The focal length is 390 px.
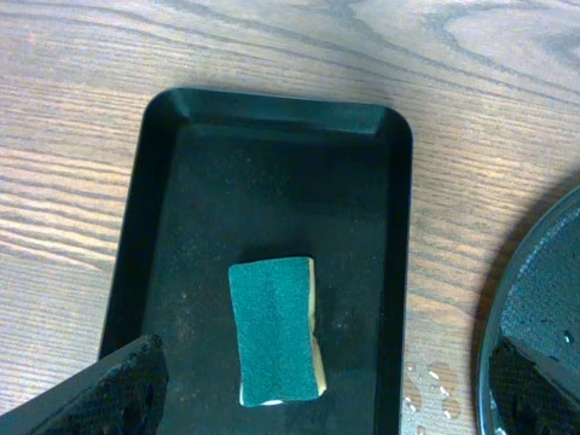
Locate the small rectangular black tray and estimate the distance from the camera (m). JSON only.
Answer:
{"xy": [183, 195], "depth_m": 0.308}

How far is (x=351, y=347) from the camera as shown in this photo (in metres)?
0.279

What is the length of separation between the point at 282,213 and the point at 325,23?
0.565 feet

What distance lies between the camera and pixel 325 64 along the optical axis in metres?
0.329

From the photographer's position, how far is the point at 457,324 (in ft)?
0.918

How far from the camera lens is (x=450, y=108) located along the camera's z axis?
1.034ft

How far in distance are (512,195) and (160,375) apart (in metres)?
0.296

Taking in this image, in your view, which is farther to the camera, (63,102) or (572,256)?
(63,102)

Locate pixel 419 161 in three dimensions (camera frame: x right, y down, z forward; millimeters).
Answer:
(105, -45, 307)

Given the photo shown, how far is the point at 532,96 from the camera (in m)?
0.313

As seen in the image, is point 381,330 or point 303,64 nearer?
point 381,330

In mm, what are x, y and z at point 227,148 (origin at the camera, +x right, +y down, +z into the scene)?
(-48, -55, 315)

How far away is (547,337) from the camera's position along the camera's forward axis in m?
0.269

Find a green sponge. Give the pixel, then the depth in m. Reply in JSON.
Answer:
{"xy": [276, 329], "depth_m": 0.249}

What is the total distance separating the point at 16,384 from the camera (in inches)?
11.37

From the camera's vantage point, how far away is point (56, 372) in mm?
289

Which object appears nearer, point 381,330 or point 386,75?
point 381,330

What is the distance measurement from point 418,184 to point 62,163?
279 mm
